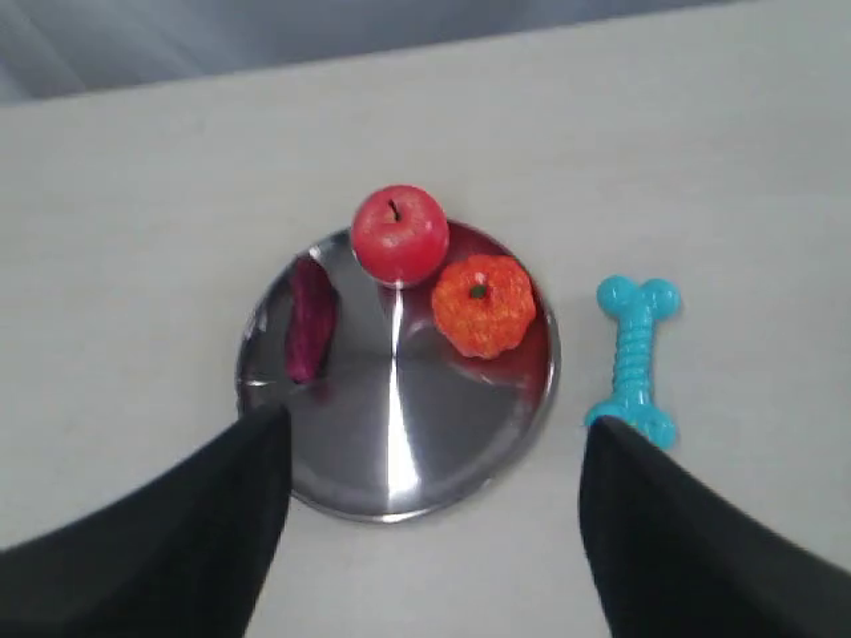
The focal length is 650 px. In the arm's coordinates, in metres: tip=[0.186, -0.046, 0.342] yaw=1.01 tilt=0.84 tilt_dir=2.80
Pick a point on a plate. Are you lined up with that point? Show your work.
Plate: at (400, 452)
Spot straight below the gripper: (539, 583)
Offset right in the picture ≈ -0.097 m
Offset up in the picture ≈ 0.089 m
Picture right, in the arm's axes = (cos(yaw), sin(yaw)) = (cos(1.01), sin(1.01)) = (0.532, 0.847)
Picture up, in the arm's axes = (-sin(yaw), cos(yaw)) = (-0.847, 0.532)
Move = offset right * picture right + offset up * picture up = -0.097 * (0.532, 0.847) + 0.089 * (-0.847, 0.532) = (-0.127, -0.035) m
Goal = tip + move = (0.186, -0.046) + (-0.127, -0.035) = (0.059, -0.081) m
Length of the move = sqrt((-0.127)^2 + (-0.035)^2) = 0.132 m
Lined up (within 0.02 m)? 0.132 >= 0.02, so no
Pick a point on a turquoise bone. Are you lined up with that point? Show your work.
Turquoise bone: at (634, 359)
Spot straight below the gripper: (539, 583)
Offset right in the picture ≈ 0.080 m
Offset up in the picture ≈ 0.148 m
Picture right, in the arm's axes = (cos(yaw), sin(yaw)) = (cos(1.01), sin(1.01)) = (0.532, 0.847)
Picture up, in the arm's axes = (-sin(yaw), cos(yaw)) = (-0.847, 0.532)
Move = offset right * picture right + offset up * picture up = 0.080 * (0.532, 0.847) + 0.148 * (-0.847, 0.532) = (-0.083, 0.146) m
Goal = tip + move = (0.186, -0.046) + (-0.083, 0.146) = (0.103, 0.100) m
Length of the move = sqrt((-0.083)^2 + 0.146^2) = 0.168 m
Lined up (within 0.02 m)? 0.168 >= 0.02, so no
